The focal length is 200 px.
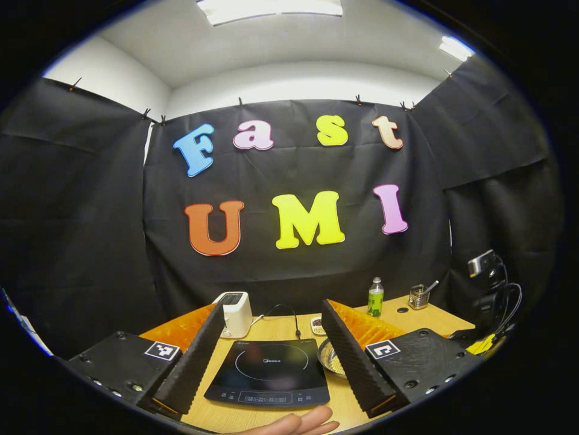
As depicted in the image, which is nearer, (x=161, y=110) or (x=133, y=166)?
(x=133, y=166)

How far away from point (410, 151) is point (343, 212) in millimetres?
613

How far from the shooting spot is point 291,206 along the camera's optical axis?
0.92 m

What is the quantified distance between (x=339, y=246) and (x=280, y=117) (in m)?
0.85

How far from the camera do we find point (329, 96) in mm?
1203

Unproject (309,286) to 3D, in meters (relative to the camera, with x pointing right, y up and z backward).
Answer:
(0.099, -0.364, -0.854)

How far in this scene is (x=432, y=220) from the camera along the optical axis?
84.1 cm

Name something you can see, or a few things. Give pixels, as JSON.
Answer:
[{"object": "pot", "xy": [329, 357]}, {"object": "cooktop", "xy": [269, 371]}]

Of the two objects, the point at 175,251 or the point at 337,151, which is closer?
the point at 175,251

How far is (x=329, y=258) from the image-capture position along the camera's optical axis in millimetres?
874

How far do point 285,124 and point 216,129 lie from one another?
1.268 feet

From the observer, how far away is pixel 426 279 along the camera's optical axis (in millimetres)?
792

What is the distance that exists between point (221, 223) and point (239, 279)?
12.46 inches

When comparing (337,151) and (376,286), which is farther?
(337,151)

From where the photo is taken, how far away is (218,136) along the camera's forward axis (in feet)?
3.02

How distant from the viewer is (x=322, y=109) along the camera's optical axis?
1.00 meters

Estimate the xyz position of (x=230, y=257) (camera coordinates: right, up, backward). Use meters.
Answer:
(-0.281, -0.217, -0.869)

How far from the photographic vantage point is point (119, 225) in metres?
0.66
